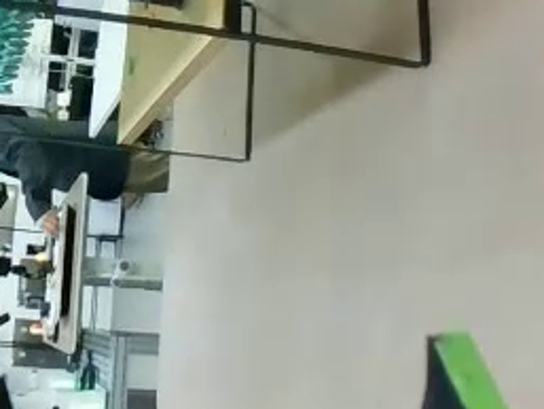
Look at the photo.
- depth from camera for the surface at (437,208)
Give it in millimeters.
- Approximately 527 millimeters.
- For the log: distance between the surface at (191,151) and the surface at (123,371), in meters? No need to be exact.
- Approximately 1.45 meters.
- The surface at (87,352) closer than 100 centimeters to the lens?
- No.
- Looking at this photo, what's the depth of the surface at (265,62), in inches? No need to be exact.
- Approximately 35 inches.
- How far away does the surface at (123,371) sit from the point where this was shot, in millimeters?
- Approximately 2423 millimeters.
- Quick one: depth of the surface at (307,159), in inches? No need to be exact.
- Approximately 30 inches.
